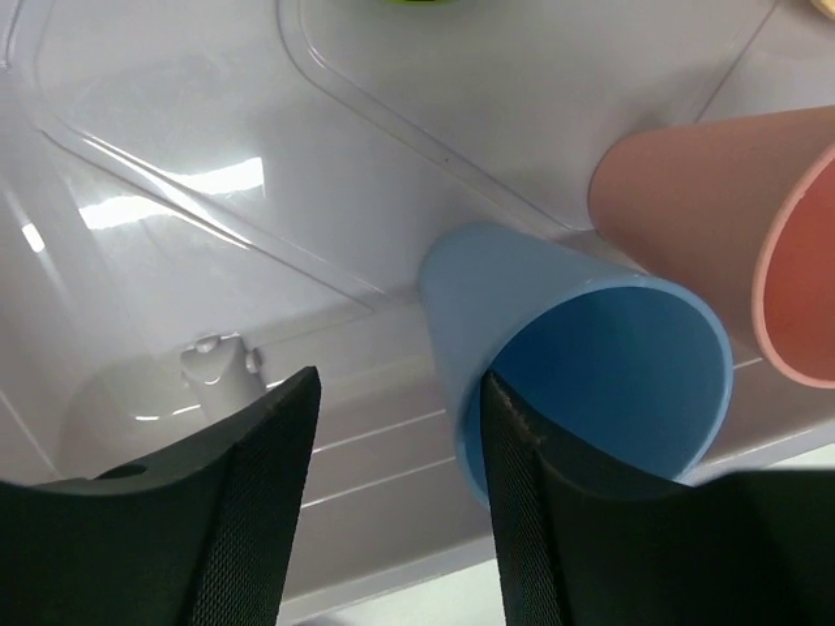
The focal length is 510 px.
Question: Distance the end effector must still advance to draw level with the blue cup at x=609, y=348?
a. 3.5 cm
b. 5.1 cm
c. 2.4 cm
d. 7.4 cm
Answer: a.

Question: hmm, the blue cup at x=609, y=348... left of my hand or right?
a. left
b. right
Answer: b.

